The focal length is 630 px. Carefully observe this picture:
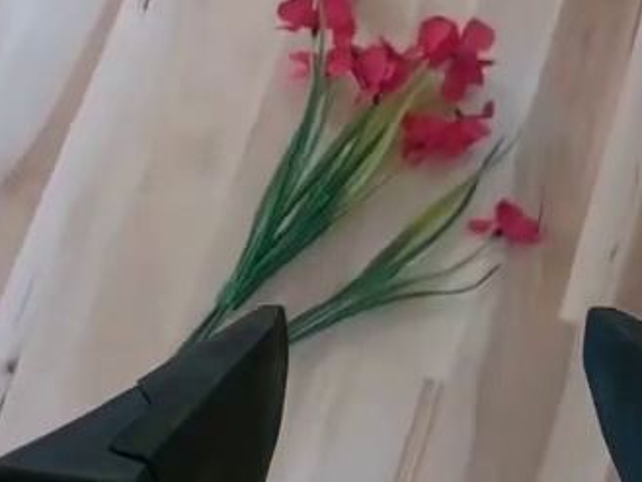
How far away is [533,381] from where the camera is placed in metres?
0.307

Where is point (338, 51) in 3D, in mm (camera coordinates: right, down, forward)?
(9, -87, 290)

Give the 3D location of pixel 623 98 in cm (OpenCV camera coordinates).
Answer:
(16.1, -7.6, 31.9)

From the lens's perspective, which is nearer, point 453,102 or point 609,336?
point 609,336

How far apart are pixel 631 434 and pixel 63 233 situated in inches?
11.72

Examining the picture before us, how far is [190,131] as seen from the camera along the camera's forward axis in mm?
330

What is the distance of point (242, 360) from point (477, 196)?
25.5cm

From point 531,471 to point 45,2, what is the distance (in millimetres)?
344

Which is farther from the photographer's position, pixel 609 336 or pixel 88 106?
pixel 88 106

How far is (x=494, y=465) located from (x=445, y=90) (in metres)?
0.185

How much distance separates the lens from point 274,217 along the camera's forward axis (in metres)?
0.317

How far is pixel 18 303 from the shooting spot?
1.068 feet

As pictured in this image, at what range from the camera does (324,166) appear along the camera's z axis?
31.3 cm

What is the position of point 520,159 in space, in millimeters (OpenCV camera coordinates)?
(104, -43, 319)

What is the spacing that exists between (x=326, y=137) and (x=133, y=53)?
110 mm

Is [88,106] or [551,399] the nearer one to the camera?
[551,399]

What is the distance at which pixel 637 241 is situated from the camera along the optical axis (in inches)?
12.25

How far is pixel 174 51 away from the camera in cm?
33.5

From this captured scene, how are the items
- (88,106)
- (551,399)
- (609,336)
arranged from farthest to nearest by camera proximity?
(88,106), (551,399), (609,336)

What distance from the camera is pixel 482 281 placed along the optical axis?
313 millimetres

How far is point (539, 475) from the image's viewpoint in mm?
302

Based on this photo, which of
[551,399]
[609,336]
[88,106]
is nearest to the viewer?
[609,336]

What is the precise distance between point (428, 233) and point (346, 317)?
0.059 m
